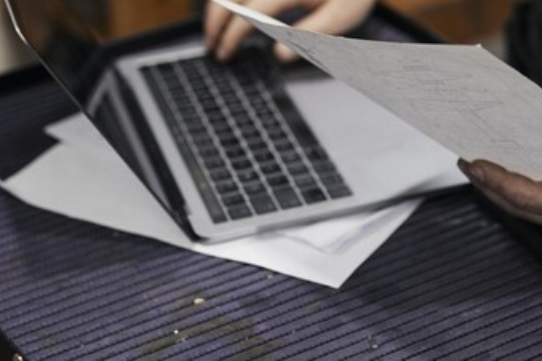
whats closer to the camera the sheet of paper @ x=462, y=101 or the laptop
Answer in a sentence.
Between the sheet of paper @ x=462, y=101 and the laptop, the one that comes first in depth is the sheet of paper.
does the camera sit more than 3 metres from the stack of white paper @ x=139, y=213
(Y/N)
N
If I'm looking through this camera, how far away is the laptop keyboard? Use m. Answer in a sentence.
The camera's distance to the laptop keyboard comes out to 1.75 metres.
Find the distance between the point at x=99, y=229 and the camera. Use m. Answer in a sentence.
From the lens, the point at x=99, y=229 is about 1.67 metres away.
